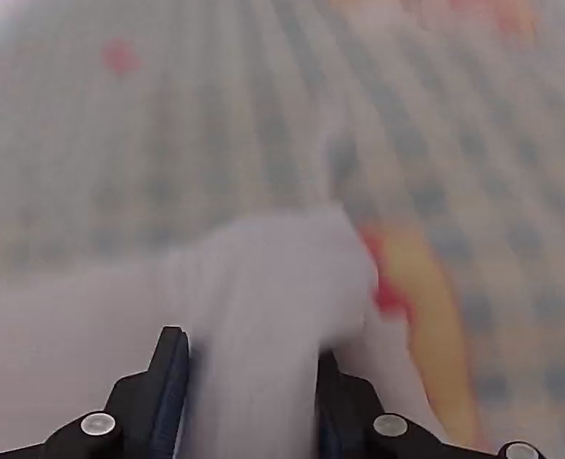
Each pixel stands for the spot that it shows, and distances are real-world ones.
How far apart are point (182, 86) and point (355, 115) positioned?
11.8cm

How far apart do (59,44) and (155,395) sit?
417 mm

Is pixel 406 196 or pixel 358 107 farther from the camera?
pixel 358 107

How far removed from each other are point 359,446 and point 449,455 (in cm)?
1.7

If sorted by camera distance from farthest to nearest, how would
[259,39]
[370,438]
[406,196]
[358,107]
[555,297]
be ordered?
1. [259,39]
2. [358,107]
3. [406,196]
4. [555,297]
5. [370,438]

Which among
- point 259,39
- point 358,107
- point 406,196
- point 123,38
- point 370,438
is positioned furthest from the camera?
point 123,38

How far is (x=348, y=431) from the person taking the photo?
0.264 ft

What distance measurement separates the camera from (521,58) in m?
0.220

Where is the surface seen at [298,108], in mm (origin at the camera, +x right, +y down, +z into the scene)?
(9, -65, 234)

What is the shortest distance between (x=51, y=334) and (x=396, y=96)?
20.7 cm

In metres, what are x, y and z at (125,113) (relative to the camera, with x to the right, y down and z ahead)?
(-0.100, -0.076, 0.272)

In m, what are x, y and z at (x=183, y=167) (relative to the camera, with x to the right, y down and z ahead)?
(-0.052, -0.033, 0.229)

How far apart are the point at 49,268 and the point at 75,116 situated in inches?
5.17

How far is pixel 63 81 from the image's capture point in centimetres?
32.9

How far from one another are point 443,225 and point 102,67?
0.932 ft

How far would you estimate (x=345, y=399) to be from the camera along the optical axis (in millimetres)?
91

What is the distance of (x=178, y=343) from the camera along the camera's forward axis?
11.0 centimetres

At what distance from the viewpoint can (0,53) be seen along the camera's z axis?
0.424 m

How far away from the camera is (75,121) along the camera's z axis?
284 mm

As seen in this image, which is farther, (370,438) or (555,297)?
(555,297)

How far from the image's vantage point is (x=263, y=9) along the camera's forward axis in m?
0.312

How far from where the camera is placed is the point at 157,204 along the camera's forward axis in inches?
8.59
